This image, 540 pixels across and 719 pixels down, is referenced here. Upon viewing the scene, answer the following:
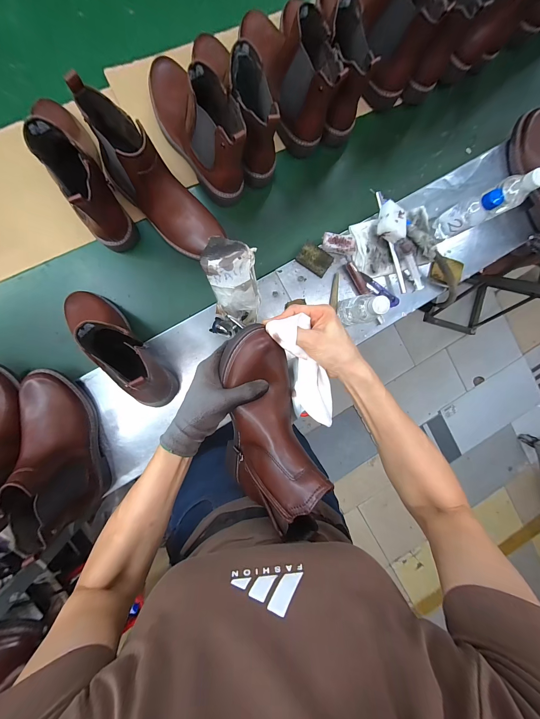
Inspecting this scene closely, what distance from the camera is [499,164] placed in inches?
24.91

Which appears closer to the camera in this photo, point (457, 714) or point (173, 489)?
point (457, 714)

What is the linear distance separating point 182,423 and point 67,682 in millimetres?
199

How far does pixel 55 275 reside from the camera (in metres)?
0.537

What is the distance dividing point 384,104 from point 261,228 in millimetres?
416

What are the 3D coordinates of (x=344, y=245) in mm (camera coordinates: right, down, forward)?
(152, -232, 539)

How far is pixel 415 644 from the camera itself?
0.174m

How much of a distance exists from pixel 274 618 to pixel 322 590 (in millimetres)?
43

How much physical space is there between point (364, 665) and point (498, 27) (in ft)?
3.349

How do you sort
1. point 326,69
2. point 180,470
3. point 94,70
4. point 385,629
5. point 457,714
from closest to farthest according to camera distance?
point 457,714 < point 385,629 < point 180,470 < point 326,69 < point 94,70

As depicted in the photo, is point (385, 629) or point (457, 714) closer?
point (457, 714)

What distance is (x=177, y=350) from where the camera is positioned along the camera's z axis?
21.49 inches

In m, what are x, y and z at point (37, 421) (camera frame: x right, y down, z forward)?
(-0.408, 0.108, 0.466)

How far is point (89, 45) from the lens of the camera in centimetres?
53.6

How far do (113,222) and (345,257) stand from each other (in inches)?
17.54

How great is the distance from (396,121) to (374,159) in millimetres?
95

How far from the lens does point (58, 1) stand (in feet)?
1.662

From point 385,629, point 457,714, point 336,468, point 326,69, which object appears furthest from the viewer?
point 336,468

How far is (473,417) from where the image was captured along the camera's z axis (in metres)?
1.566

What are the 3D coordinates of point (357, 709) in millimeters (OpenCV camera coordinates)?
(50, 199, 151)

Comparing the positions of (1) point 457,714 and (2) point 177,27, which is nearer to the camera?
(1) point 457,714

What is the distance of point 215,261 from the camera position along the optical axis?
42.7 cm

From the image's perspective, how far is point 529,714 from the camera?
0.452 feet
